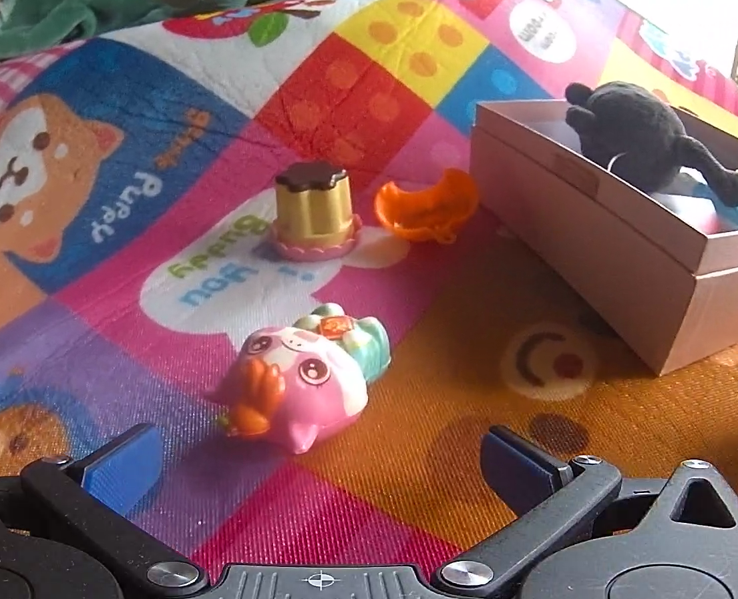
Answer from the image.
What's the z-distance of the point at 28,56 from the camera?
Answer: 36.5 centimetres.
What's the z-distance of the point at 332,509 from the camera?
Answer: 15.5 centimetres.
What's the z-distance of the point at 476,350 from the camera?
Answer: 21.7 centimetres.
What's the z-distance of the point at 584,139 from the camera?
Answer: 27.6 centimetres.
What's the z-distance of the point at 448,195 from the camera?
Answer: 29.2 centimetres.
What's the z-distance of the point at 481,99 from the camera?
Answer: 37.9 centimetres.
